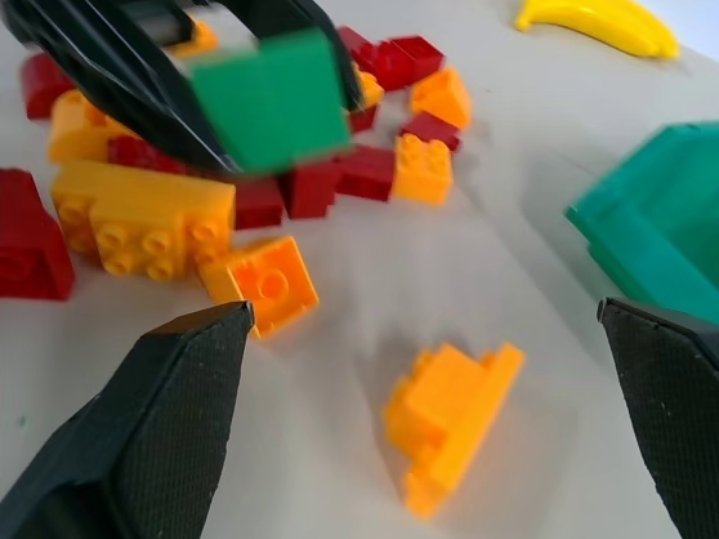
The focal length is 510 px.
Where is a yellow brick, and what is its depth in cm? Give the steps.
Position in the image: (421, 164)
Endpoints: (416, 199), (428, 142)
Span in the image = √((428 − 416)² + (199 − 142)²) = 58 px
True span ≈ 3.4 cm
Distance from the camera = focal length × true span ÷ span in the image = 510 × 3.4 ÷ 58 = 29.9 cm
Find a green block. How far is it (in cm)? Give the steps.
Position in the image: (271, 99)
Endpoints: (213, 123), (338, 84)
Span in the image = √((338 − 213)² + (123 − 84)²) = 131 px
True span ≈ 3.8 cm
Distance from the camera = focal length × true span ÷ span in the image = 510 × 3.8 ÷ 131 = 14.8 cm
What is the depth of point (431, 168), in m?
0.27
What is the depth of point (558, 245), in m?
0.29
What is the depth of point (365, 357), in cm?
21.0
